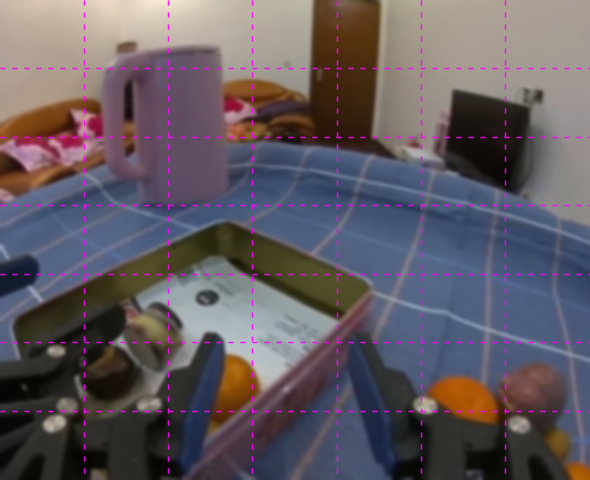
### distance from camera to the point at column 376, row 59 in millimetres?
It's 3817 mm away.

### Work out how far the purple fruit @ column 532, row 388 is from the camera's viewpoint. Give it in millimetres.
134 mm or so.

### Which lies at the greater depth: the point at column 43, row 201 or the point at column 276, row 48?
I'd go with the point at column 276, row 48.

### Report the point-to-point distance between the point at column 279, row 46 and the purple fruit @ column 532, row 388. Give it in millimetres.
roughly 4420 mm

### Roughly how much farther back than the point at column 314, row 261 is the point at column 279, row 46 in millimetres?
Approximately 3486 mm.

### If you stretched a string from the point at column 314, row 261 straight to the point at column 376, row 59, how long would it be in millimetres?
Somewhere around 4454 mm.

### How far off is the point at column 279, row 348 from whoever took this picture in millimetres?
213 mm from the camera.

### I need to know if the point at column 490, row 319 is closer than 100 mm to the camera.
Nope.

